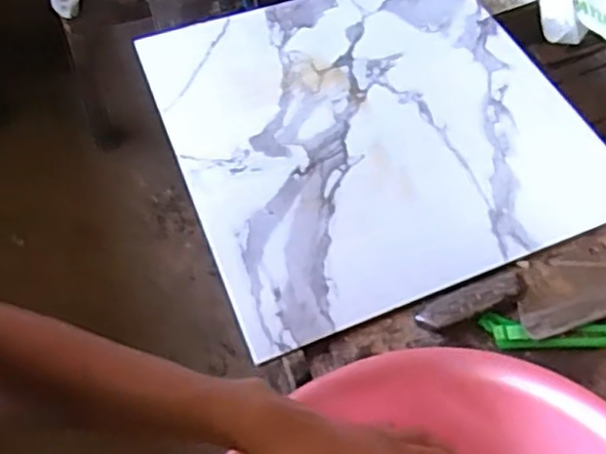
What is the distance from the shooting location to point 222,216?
0.763 m

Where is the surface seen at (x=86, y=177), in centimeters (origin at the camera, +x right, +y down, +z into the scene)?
(-56.3, -13.5, 179.1)

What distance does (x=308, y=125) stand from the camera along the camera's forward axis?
0.839 meters

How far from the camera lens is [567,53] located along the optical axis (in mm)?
1446

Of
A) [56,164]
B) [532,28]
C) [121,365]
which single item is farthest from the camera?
[56,164]

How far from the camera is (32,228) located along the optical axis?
164.6 cm

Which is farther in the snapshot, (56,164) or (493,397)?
(56,164)

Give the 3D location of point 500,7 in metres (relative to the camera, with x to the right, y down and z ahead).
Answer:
(0.385, -0.431, 1.278)

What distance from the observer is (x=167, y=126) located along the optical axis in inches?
32.94

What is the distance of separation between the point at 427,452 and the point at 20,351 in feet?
0.925

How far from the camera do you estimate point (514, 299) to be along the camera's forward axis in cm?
72.3

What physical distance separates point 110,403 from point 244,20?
2.074ft

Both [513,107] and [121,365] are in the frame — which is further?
[513,107]

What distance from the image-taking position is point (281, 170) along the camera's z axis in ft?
2.641

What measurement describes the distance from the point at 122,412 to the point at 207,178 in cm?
38.9

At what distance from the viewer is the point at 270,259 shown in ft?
2.432

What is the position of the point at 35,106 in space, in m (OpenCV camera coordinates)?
(-0.768, -0.352, 1.954)

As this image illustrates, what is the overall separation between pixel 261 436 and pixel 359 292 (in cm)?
29.6

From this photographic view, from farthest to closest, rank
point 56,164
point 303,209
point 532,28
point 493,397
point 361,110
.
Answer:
1. point 56,164
2. point 532,28
3. point 361,110
4. point 303,209
5. point 493,397

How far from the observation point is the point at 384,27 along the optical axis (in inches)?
37.12

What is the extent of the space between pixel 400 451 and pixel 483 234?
335mm

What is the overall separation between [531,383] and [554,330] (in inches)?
6.09
